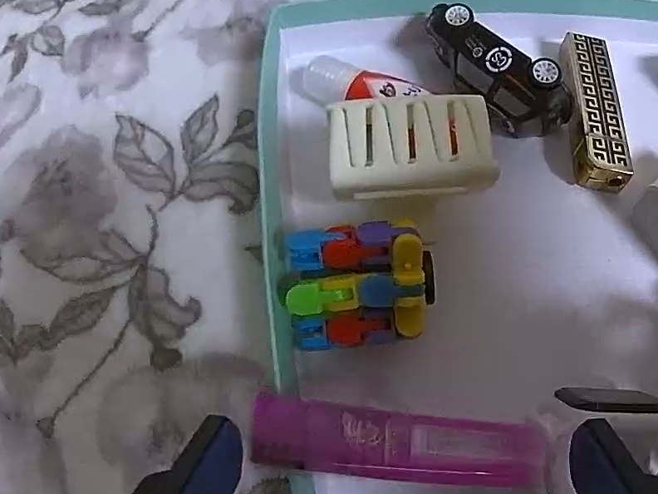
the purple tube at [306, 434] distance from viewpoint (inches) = 4.9
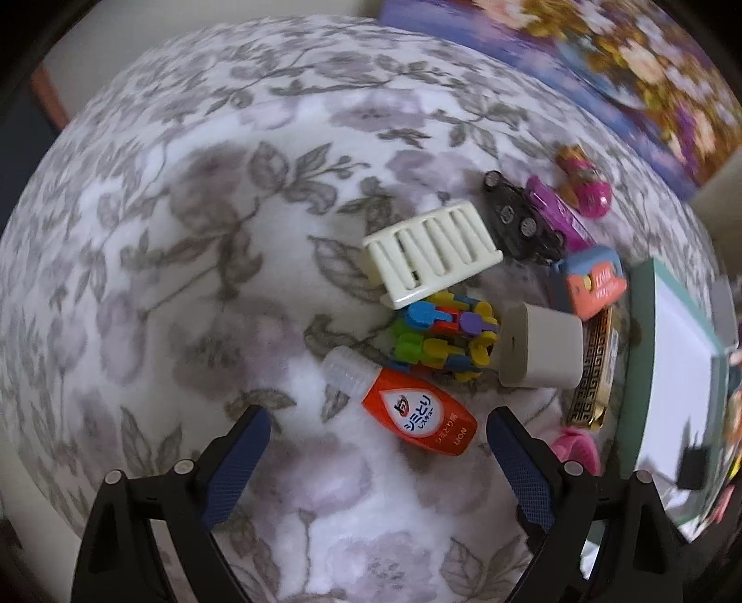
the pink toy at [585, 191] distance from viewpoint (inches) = 5.9
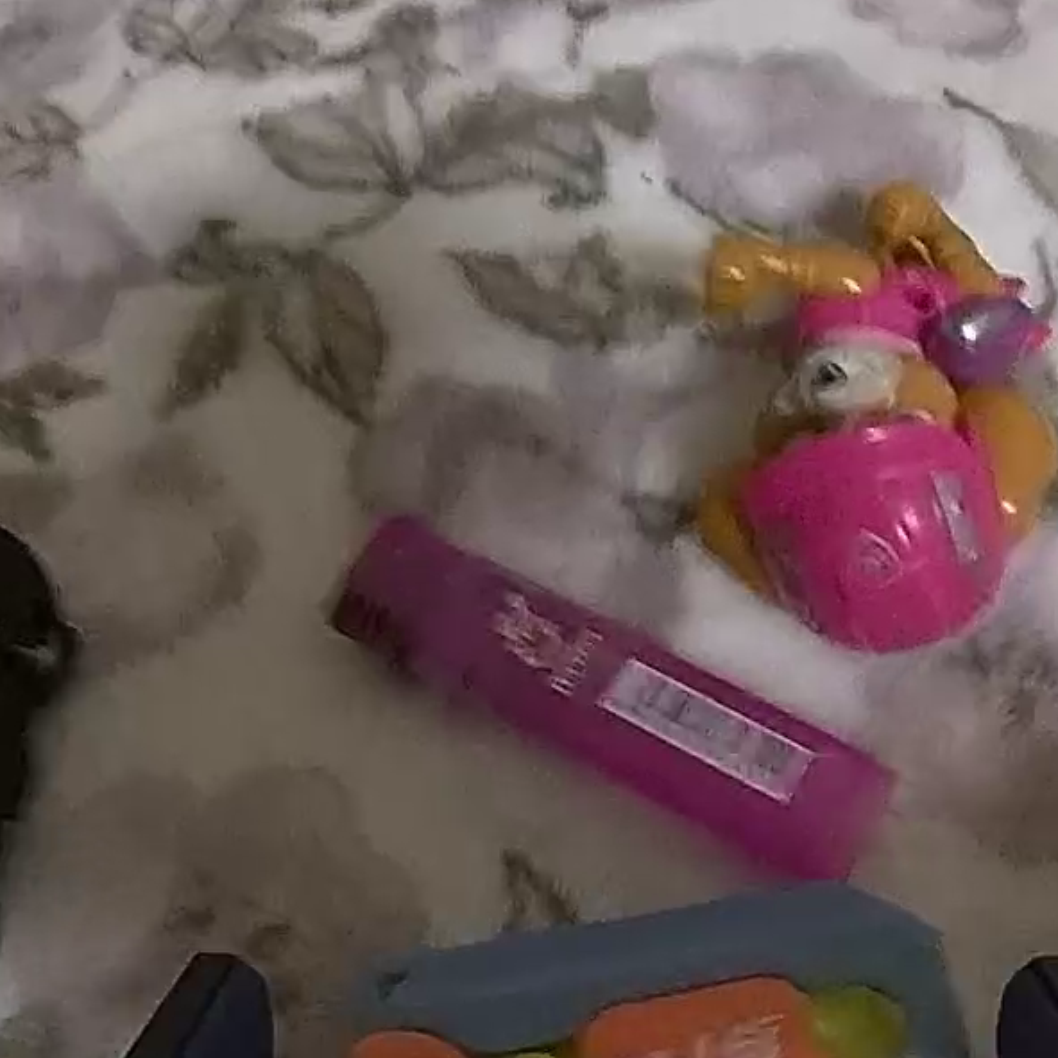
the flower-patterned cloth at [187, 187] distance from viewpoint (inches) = 7.3
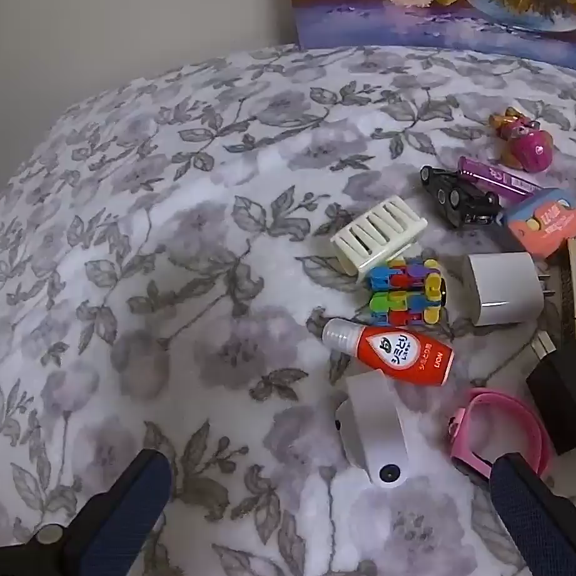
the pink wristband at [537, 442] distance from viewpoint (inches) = 7.0
